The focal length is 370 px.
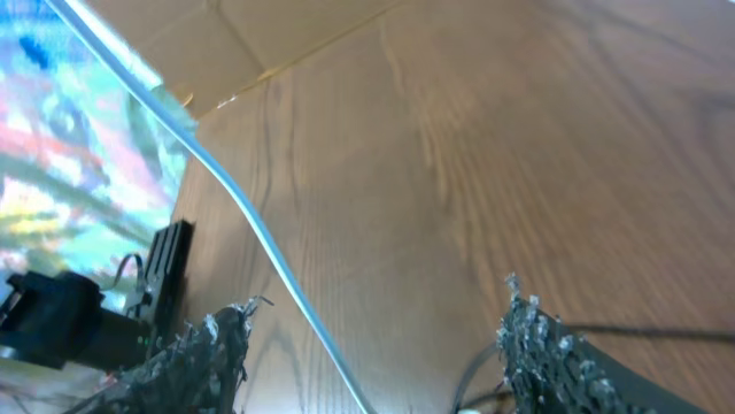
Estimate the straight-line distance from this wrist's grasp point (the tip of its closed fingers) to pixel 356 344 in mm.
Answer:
278

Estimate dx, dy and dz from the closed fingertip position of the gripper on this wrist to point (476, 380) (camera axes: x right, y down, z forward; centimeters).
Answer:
(8.8, 10.2, 19.6)

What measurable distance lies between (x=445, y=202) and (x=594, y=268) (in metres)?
0.15

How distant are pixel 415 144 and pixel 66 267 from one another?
1.33 meters

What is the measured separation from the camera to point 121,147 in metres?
0.92

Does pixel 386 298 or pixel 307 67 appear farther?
pixel 307 67

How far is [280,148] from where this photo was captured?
2.044 feet

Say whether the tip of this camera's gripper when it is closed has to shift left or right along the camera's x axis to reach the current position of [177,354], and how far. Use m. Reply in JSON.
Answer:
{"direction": "left", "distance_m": 0.035}

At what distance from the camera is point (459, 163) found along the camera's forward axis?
0.43 m

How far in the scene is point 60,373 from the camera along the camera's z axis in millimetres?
383

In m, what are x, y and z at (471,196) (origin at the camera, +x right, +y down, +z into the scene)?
(0.113, -0.010, 0.393)

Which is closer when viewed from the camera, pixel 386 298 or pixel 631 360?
pixel 631 360

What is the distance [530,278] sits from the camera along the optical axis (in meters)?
0.32

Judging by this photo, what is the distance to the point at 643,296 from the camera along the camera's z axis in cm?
27.3

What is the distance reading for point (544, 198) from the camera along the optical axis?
13.93 inches

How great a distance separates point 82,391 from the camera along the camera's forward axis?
0.40m

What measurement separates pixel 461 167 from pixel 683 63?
0.24m

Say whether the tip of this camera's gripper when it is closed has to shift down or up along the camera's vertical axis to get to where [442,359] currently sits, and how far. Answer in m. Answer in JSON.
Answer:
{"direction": "down", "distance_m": 0.094}

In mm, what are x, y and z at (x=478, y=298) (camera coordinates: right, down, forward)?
(101, 82, 328)

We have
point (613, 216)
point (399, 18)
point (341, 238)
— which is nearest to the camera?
point (613, 216)

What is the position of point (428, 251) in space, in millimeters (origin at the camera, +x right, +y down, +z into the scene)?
(66, 47, 378)

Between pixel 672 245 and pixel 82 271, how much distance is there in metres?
1.55

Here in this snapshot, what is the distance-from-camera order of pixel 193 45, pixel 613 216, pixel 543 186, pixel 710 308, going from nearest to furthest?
1. pixel 710 308
2. pixel 613 216
3. pixel 543 186
4. pixel 193 45

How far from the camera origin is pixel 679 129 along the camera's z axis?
33.3 cm

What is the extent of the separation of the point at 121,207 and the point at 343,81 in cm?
80.4

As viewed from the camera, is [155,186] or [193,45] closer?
[193,45]

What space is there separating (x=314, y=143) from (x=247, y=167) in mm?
135
